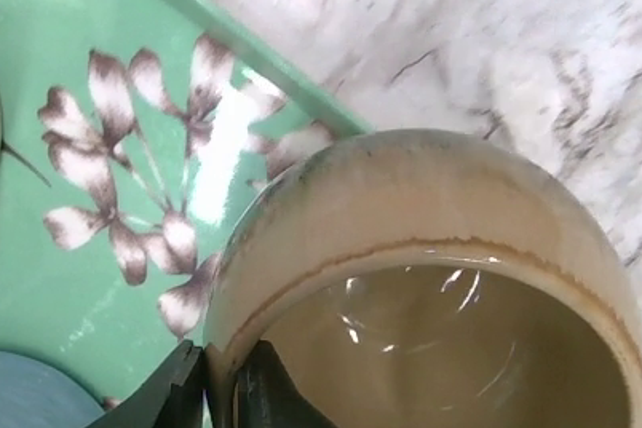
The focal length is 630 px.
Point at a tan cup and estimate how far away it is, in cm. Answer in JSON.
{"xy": [441, 299], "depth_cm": 18.2}
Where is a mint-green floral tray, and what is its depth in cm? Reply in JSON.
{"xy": [154, 115], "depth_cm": 21.1}
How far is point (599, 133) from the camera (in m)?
0.195
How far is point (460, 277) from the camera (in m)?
0.177
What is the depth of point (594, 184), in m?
0.202
